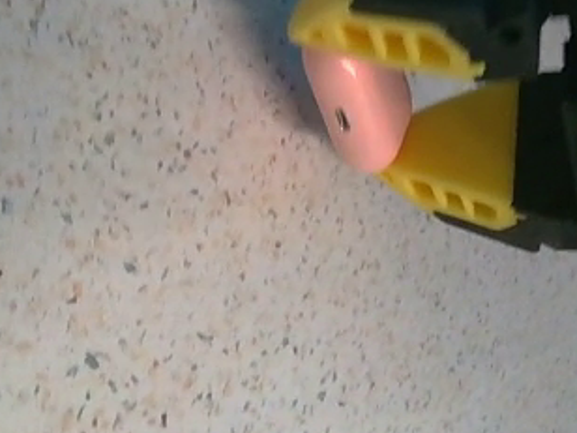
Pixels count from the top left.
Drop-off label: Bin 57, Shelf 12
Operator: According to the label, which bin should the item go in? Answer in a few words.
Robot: Bin 57
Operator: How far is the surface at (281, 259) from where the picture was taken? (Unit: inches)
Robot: 9.9 in
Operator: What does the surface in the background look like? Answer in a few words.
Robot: Pale with dark and tan speckles
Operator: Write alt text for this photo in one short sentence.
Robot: A yellow and black gripper holds a glossy pink rounded object over a speckled surface.
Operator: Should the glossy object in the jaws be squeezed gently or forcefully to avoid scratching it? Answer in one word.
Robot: Gently
